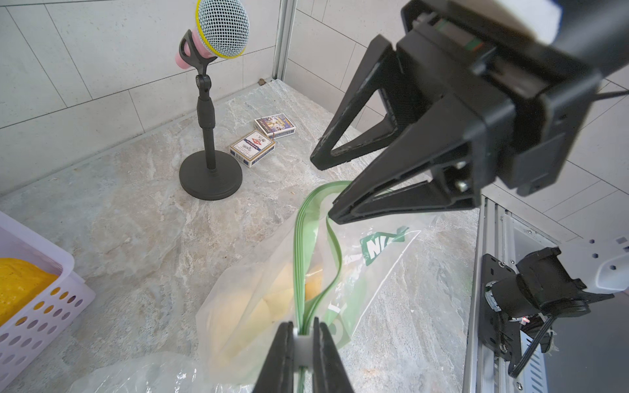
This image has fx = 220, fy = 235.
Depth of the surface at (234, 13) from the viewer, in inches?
The depth is 8.2 in.
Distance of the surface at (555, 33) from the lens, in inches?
The camera is 3.0 in from the surface at (555, 33).
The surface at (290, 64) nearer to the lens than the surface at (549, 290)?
No.
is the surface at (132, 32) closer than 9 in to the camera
No.
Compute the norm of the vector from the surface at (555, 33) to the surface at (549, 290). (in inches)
Roughly 16.5 in in a straight line.
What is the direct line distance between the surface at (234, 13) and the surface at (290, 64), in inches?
The distance is about 21.8 in.
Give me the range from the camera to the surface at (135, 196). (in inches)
Close to 14.3 in.
